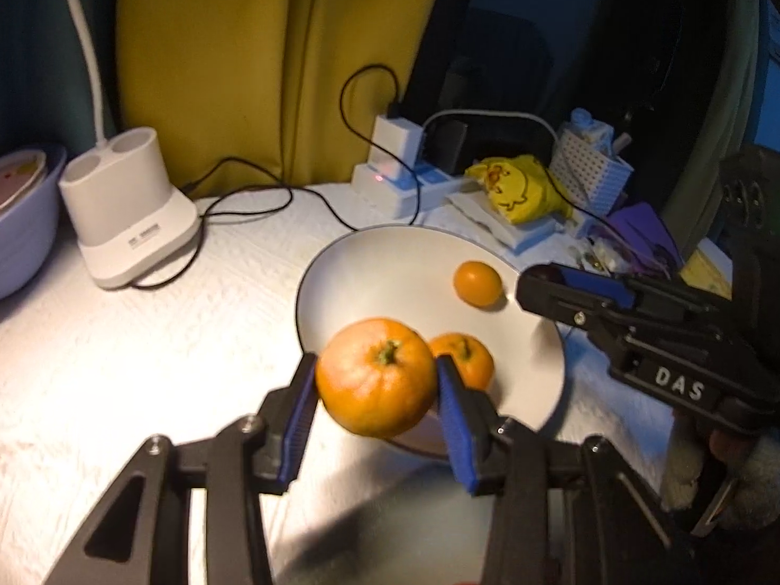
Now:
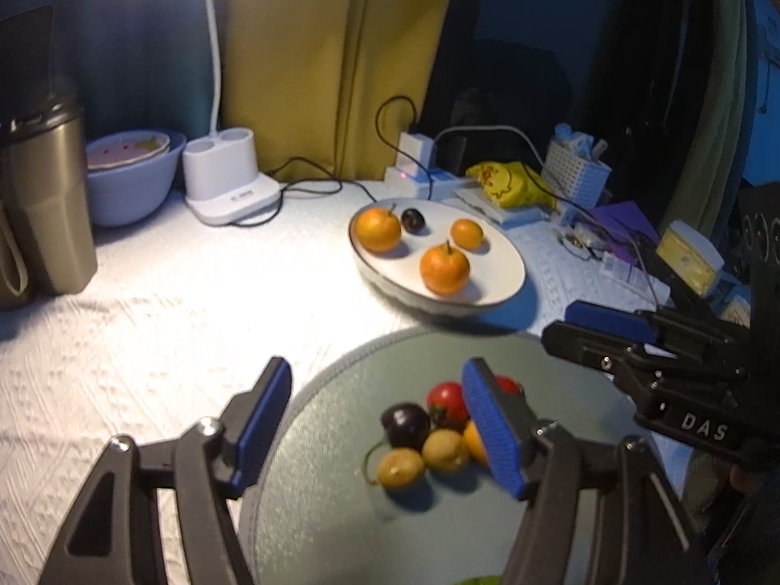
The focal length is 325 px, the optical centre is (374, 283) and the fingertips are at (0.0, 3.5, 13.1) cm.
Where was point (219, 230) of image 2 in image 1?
[116, 296]
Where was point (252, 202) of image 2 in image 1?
[157, 247]
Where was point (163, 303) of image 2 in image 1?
[49, 450]
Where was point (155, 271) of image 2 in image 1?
[41, 380]
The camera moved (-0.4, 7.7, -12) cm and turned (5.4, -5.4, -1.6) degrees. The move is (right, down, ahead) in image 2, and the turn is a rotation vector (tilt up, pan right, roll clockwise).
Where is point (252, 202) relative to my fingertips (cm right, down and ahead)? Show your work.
In image 1: (157, 247)
Lens distortion: large, but it has little effect on this depth
Corrected for the turn = (157, 247) rotated by (-5.4, 5.4, 1.6) degrees = (201, 274)
Parallax in y = 274 - 202 = 72 px
Pixels from centre = 274 - 283 = -9 px
Depth = (focal length · move down - pixels from centre · move ahead) / parallax = (325 · 7.7 - (-9) · (-12)) / 72 = (2502.5 - 108) / 72 = 2394.5 / 72 = 33.3 cm
Right of the camera ≈ -13.5 cm
Down from the camera ≈ -8.9 cm
From the fingertips = (right, down, depth) - fingertips = (-13.5, -8.9, 33.3) - (0.0, 3.5, 13.1) = (-13.5, -12.4, 20.2) cm
If I closed now, would that point be between the fingertips? no
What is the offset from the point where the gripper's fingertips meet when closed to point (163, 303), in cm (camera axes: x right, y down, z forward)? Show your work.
In image 1: (49, 450)
Lens distortion: too large to triangulate
Estimated depth ≈ 21.7 cm
Right of the camera ≈ -16.7 cm
Down from the camera ≈ 1.6 cm
From the fingertips = (right, down, depth) - fingertips = (-16.7, 1.6, 21.7) - (0.0, 3.5, 13.1) = (-16.7, -1.9, 8.6) cm
If I closed now, would that point be between the fingertips? no
